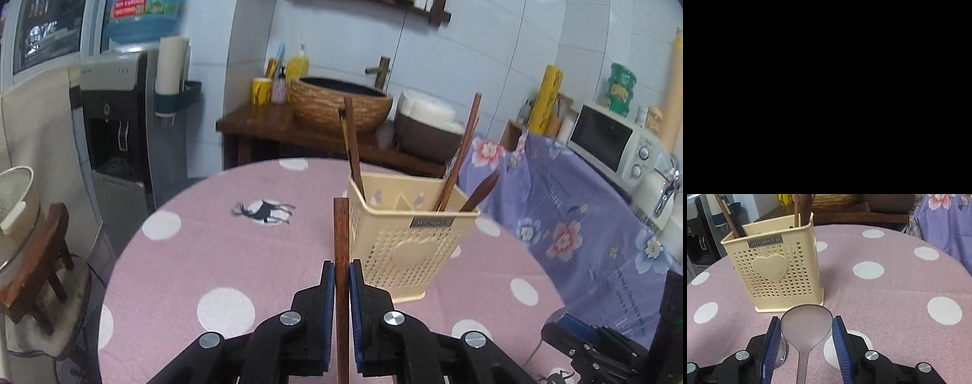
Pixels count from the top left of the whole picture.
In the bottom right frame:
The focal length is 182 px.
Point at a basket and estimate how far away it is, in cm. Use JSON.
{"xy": [777, 274], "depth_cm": 28.1}
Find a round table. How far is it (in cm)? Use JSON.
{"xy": [909, 297], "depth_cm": 29.2}
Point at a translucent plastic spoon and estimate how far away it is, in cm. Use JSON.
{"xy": [806, 330], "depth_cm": 12.2}
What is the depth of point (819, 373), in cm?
21.8
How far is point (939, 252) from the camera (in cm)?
38.3
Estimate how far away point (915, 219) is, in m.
0.627
